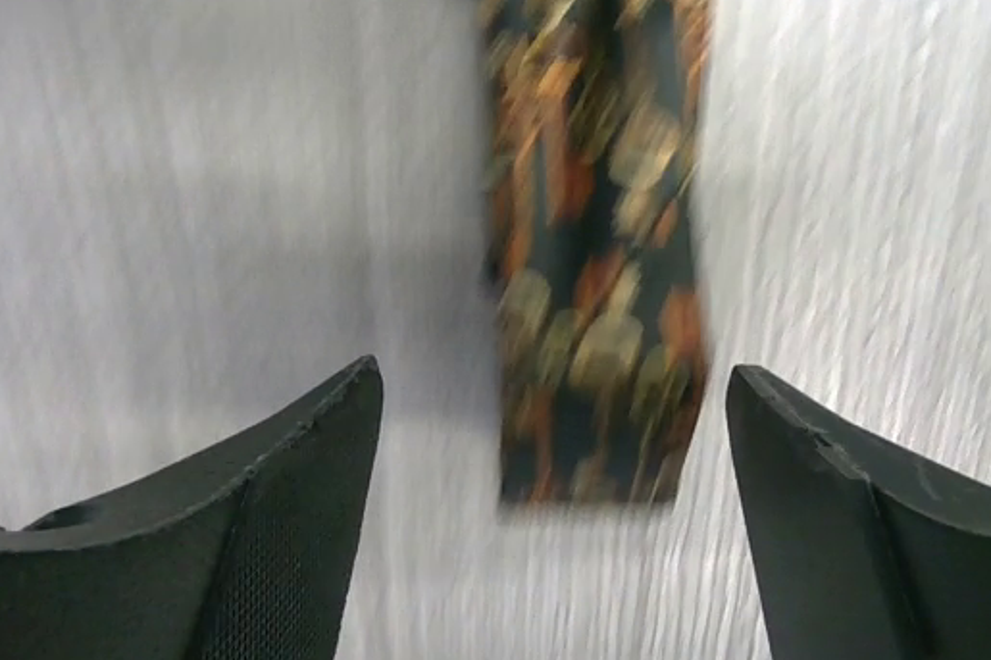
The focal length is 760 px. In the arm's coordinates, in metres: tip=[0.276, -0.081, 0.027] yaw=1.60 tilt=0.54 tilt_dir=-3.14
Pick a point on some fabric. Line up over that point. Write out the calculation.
Fabric: pixel (597, 56)
Going straight down, the gripper lands at: (562, 375)
Error right in the picture ≈ 0.006 m
Error up in the picture ≈ 0.060 m
Picture right, in the arm's axes = (cos(yaw), sin(yaw)) = (cos(1.60), sin(1.60)) = (-0.029, 1.000)
Picture up, in the arm's axes = (-sin(yaw), cos(yaw)) = (-1.000, -0.029)
Move = error right × picture right + error up × picture up = 0.006 × (-0.029, 1.000) + 0.060 × (-1.000, -0.029) = (-0.060, 0.004) m
Target = tip + move = (0.276, -0.081) + (-0.060, 0.004) = (0.216, -0.077) m
Length of the move = √((-0.060)² + 0.004²) = 0.060 m
Lined up already (within 0.02 m)? 0.060 ≥ 0.02, so no
